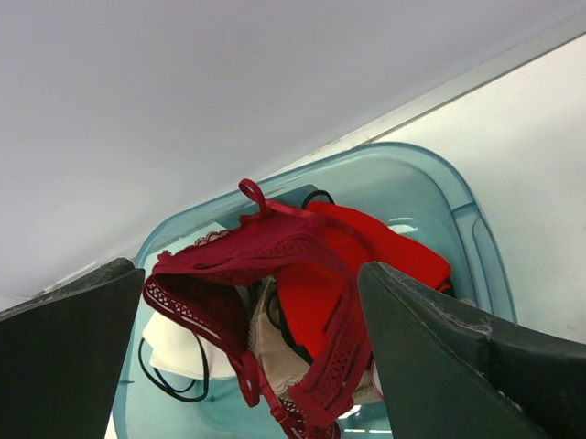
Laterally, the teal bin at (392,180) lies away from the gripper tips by 11.3 centimeters right.
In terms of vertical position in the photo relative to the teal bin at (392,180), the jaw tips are further down.
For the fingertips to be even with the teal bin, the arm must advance 14.7 centimeters.
